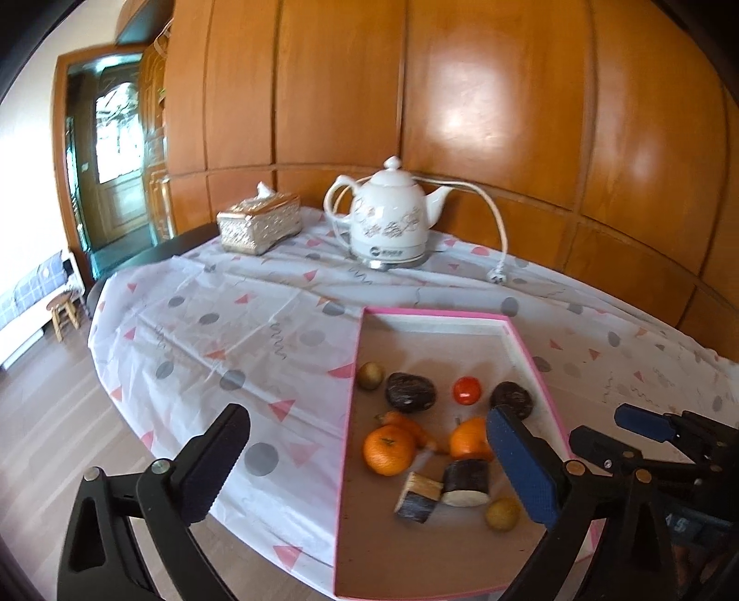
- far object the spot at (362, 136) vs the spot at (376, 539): the spot at (362, 136)
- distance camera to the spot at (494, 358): 31.0 cm
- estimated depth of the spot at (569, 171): 38.2 cm
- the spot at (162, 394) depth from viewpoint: 24.8 cm
